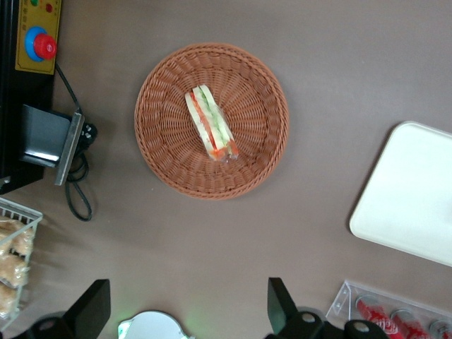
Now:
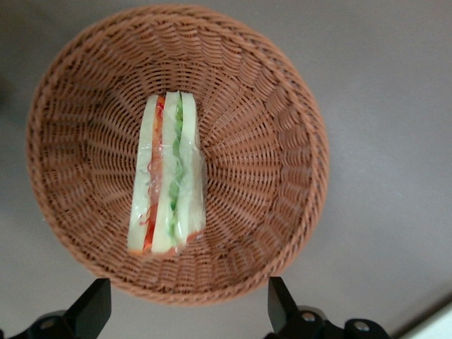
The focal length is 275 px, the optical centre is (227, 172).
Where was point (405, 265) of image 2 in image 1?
[355, 127]
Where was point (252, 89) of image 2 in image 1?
[231, 69]
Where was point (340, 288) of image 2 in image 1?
[326, 156]
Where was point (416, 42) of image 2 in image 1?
[300, 12]
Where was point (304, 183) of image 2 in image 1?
[275, 102]
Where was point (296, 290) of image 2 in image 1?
[303, 168]
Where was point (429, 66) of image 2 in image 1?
[312, 20]
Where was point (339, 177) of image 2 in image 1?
[295, 95]
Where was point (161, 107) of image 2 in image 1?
[193, 95]
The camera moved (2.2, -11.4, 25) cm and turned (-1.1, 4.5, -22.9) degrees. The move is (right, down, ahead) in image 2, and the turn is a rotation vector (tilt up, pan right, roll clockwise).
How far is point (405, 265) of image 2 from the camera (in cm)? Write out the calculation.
In image 1: (355, 127)
Lens distortion: small
Corrected for the turn = (355, 127) rotated by (1.1, -4.5, 22.9) degrees = (338, 171)
Disparity in y = 171 − 265 = -94 px
Pixels from centre = 171 − 172 = -1 px
Depth = (focal length × move down − pixels from centre × move ahead) ÷ disparity = (275 × (-11.4) − (-1) × 25) ÷ (-94) = (-3135 − (-25)) ÷ (-94) = -3110 ÷ (-94) = 33.1 cm
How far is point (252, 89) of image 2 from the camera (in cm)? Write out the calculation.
In image 1: (231, 69)
Lens distortion: small
Corrected for the turn = (231, 69) rotated by (1.1, -4.5, 22.9) degrees = (251, 69)
Disparity in y = 69 − 89 = -20 px
Pixels from centre = 69 − 172 = -103 px
Depth = (focal length × move down − pixels from centre × move ahead) ÷ disparity = (275 × (-11.4) − (-103) × 25) ÷ (-20) = (-3135 − (-2575)) ÷ (-20) = -560 ÷ (-20) = 28.0 cm
